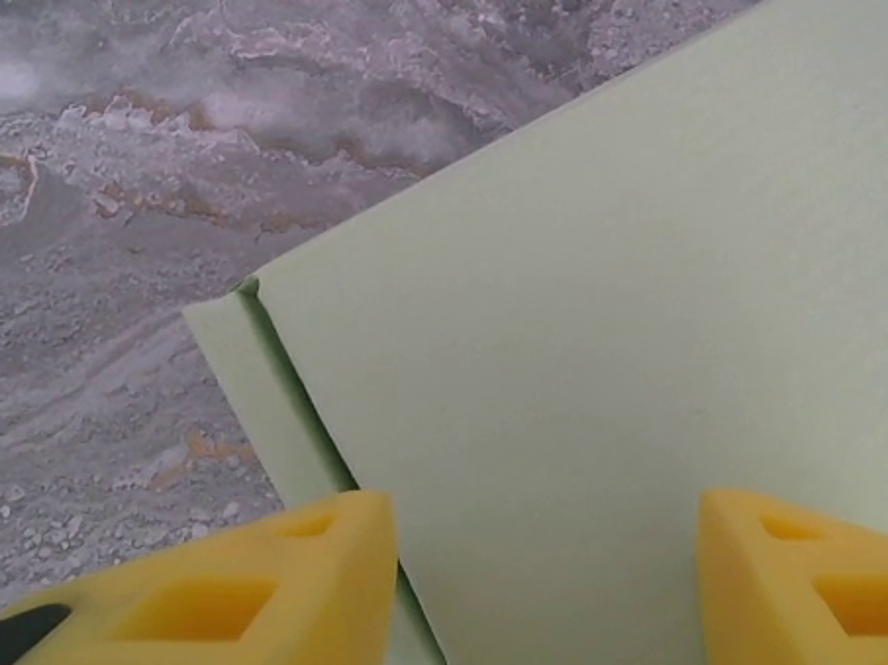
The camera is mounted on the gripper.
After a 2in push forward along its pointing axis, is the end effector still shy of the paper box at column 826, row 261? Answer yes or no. no
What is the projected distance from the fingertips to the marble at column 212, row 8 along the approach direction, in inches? around 4.1in
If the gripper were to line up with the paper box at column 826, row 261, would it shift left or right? right
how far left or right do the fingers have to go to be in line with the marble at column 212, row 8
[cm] 7.3cm left
